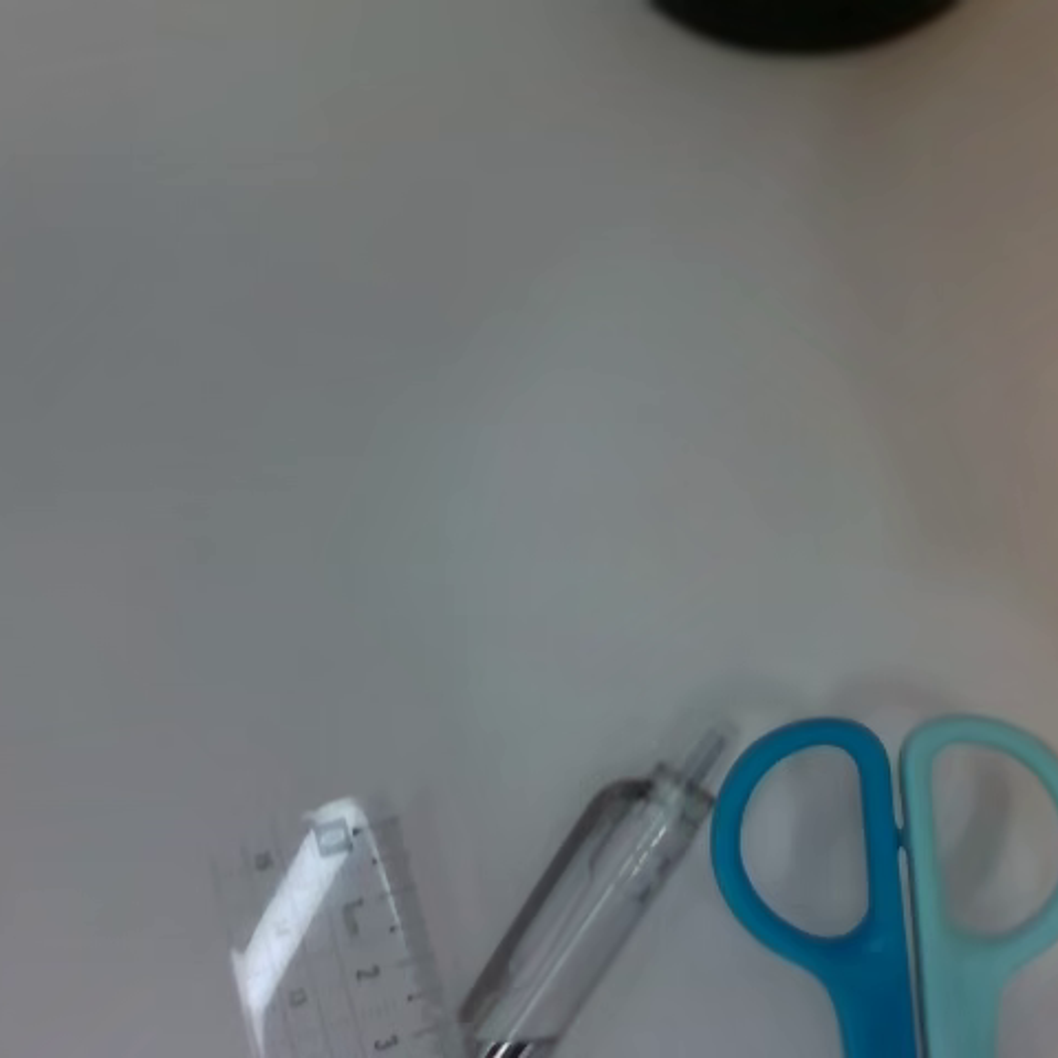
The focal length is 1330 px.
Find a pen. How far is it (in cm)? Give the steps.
Position in the image: (591, 904)
Edge pixels: (553, 860), (639, 917)
Apparent size = sqrt((639 - 553)^2 + (917 - 860)^2) = 103 px
Real size ≈ 1.6 cm
Depth = focal length * real size / apparent size = 1330 * 1.6 / 103 = 20.7 cm
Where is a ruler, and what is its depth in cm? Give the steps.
Position in the image: (340, 929)
Edge pixels: (235, 976), (423, 921)
Apparent size = sqrt((423 - 235)^2 + (976 - 921)^2) = 196 px
Real size ≈ 2.9 cm
Depth = focal length * real size / apparent size = 1330 * 2.9 / 196 = 19.7 cm
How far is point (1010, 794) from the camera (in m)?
0.206
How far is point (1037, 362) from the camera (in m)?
0.223
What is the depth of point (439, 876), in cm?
21.3
